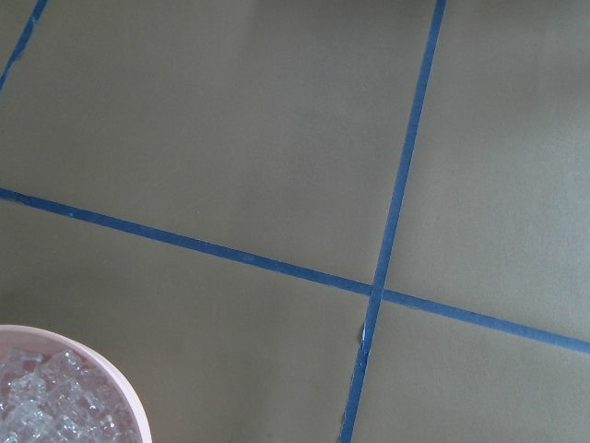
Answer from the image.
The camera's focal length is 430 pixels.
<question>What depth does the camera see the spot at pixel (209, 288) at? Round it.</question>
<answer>38 cm from the camera.</answer>
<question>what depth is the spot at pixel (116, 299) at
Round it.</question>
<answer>It's about 38 cm away.</answer>
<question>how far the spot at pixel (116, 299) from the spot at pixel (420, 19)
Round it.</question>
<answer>About 41 cm, straight-line.</answer>
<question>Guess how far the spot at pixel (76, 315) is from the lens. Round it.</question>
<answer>Estimated at 37 cm.</answer>
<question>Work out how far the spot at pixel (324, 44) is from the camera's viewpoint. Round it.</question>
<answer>Around 44 cm.</answer>
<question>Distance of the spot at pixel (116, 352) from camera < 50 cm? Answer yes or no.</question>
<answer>yes</answer>
